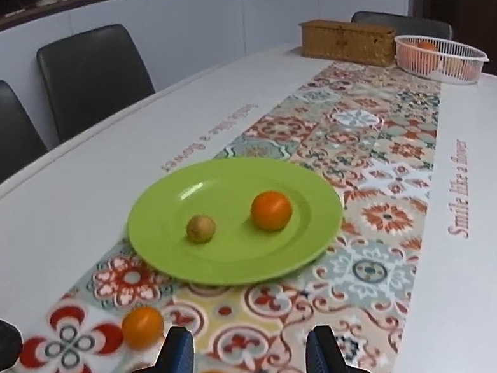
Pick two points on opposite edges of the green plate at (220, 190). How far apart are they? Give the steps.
Actual size ≈ 21.4 cm
Edge pixels: (128, 221), (340, 221)
Size in pixels = 340 − 128 = 212 px
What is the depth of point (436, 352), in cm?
26.8
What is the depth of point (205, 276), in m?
0.326
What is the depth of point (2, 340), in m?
0.108
